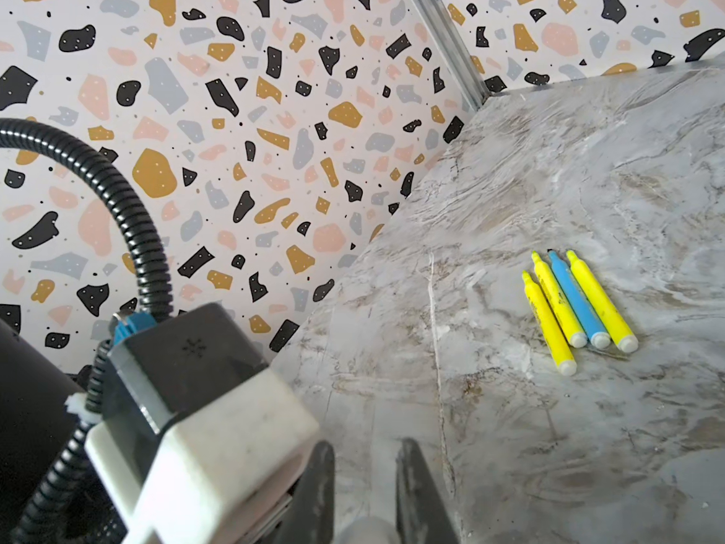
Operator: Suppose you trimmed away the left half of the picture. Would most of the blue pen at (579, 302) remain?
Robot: Yes.
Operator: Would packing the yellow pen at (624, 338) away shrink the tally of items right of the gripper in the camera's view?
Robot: Yes.
